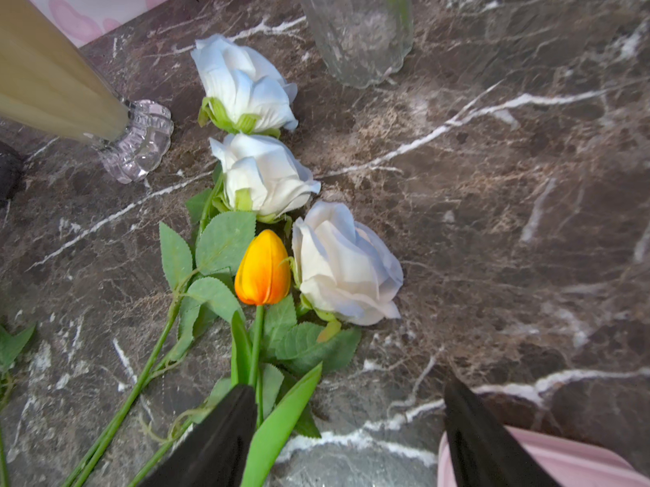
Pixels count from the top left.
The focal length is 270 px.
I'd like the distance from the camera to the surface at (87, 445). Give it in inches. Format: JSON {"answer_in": 9.8}
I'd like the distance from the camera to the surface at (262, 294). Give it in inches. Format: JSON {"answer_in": 6.7}
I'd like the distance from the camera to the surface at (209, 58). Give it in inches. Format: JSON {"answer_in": 7.8}
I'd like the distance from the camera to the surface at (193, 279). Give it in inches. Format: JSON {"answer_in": 8.6}
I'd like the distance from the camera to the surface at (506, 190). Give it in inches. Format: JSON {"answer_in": 6.7}
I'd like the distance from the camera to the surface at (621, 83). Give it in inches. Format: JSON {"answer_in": 6.2}
